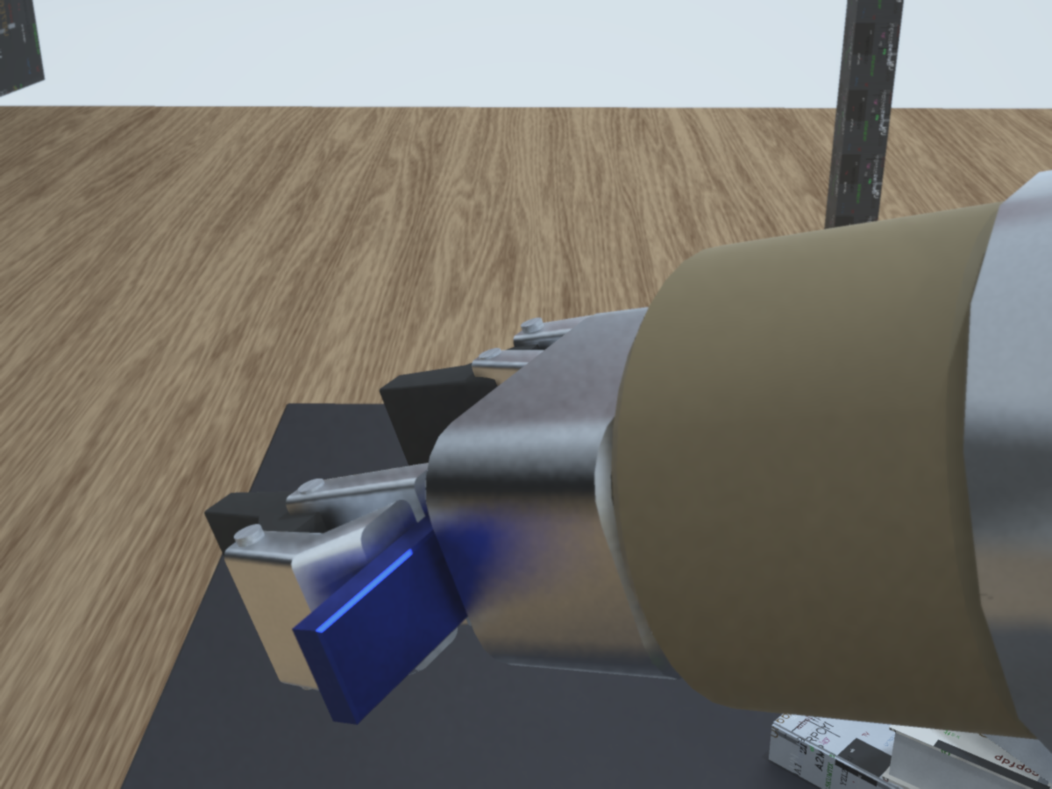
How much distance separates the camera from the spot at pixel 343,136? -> 4.16 meters.
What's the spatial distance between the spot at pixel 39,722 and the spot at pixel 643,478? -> Around 1.52 meters.
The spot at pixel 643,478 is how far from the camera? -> About 0.17 meters from the camera.
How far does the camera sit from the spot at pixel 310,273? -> 2.95 meters or so.
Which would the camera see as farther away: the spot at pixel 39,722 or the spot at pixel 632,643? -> The spot at pixel 39,722, by depth.
